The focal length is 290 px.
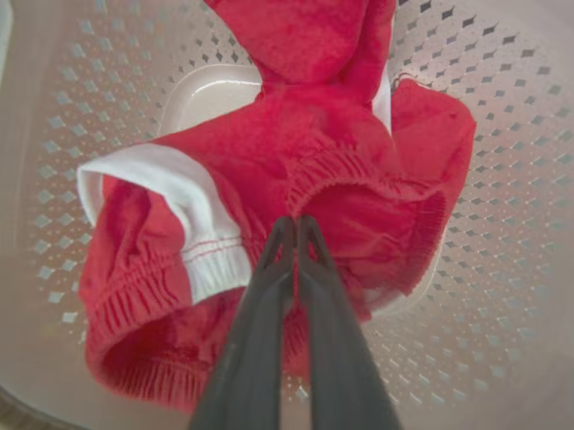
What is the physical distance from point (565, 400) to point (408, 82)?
0.691 feet

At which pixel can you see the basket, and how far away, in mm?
[519, 150], 191 mm

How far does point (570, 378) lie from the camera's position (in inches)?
5.27

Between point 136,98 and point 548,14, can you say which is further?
point 136,98

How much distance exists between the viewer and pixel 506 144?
0.658 feet

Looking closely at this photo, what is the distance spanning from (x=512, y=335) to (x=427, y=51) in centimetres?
18.7

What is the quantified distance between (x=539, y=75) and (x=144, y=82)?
0.24 meters

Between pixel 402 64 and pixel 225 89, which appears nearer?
pixel 402 64

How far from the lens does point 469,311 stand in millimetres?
212

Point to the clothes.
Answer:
(341, 138)

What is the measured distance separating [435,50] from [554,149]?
0.312ft

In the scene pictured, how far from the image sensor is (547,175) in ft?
0.56

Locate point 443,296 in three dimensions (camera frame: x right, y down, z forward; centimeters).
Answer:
(13.1, 6.9, 24.1)

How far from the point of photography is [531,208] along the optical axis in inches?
7.07

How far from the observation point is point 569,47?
0.438 ft

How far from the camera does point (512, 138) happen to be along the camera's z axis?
0.19 meters

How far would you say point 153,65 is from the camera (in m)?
0.20

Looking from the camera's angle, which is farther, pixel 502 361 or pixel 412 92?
pixel 412 92

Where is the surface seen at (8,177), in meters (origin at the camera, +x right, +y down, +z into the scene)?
(-0.126, -0.017, 0.135)
